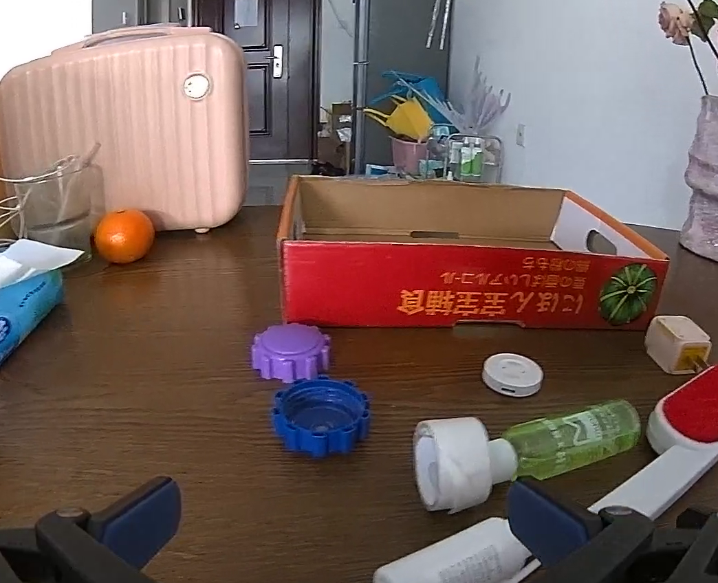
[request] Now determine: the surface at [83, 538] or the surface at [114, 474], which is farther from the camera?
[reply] the surface at [114, 474]
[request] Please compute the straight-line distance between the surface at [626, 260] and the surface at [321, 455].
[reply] 294mm
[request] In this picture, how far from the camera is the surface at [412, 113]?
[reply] 2674mm
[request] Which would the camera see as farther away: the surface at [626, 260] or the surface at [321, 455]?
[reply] the surface at [626, 260]
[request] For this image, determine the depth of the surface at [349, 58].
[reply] 4453mm
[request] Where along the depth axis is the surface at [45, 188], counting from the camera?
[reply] 474mm
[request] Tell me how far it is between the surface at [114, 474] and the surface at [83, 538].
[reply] 197mm
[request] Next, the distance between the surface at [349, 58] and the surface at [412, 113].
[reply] 2186mm
